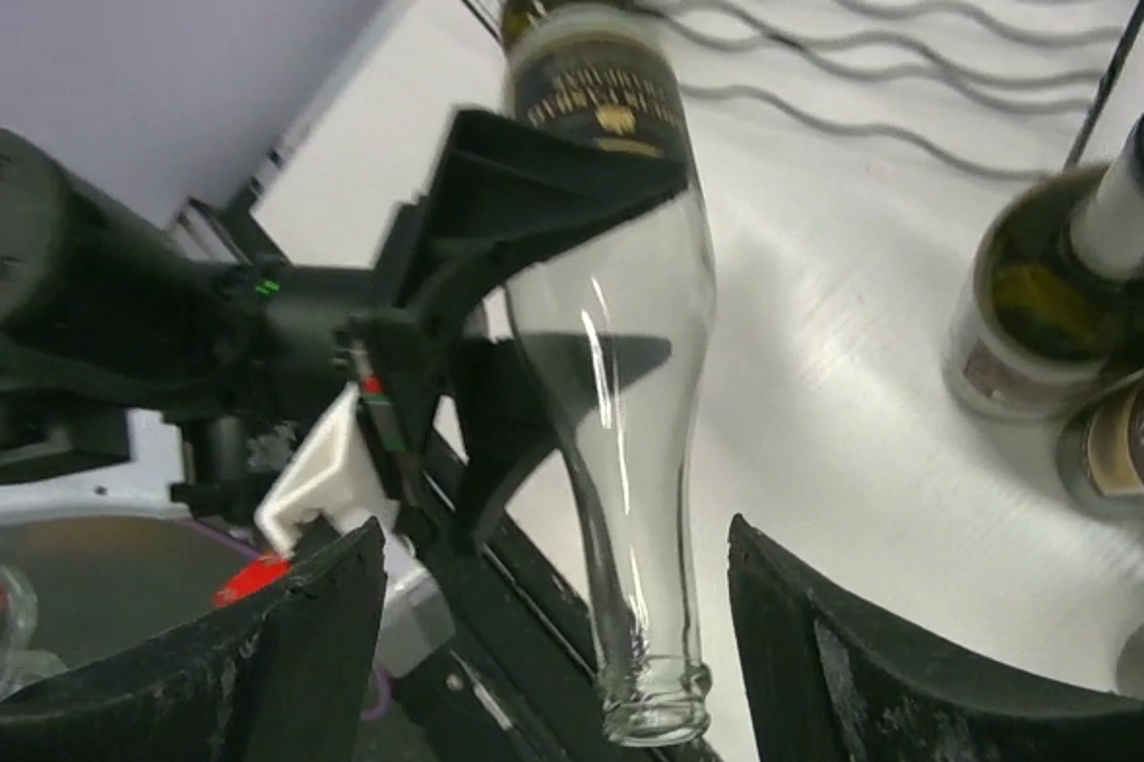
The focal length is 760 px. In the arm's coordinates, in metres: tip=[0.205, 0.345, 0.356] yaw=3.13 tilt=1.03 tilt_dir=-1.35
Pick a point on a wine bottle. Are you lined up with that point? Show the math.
Wine bottle: pixel (1131, 450)
Where the gripper would land if lowered vertically: (669, 536)
Error right in the image: about 0.148 m
Error up in the image: about 0.029 m
Image right, in the arm's axes = (cos(yaw), sin(yaw)) = (cos(3.13), sin(3.13)) = (-1.000, 0.012)
Image up, in the arm's axes = (-sin(yaw), cos(yaw)) = (-0.012, -1.000)
Move = error right * image right + error up * image up = 0.148 * (-1.000, 0.012) + 0.029 * (-0.012, -1.000) = (-0.148, -0.027) m
New position = tip + move = (0.205, 0.345) + (-0.148, -0.027) = (0.057, 0.318) m
Distance to move = sqrt((-0.148)^2 + (-0.027)^2) = 0.150 m
Lined up (within 0.02 m)? 0.150 >= 0.02, so no
